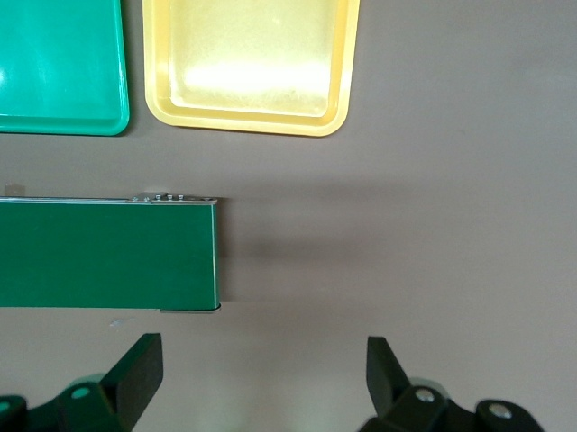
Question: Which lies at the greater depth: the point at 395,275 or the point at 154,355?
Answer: point at 395,275

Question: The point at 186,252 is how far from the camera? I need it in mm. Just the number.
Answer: 468

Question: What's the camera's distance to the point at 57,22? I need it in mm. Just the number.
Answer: 451

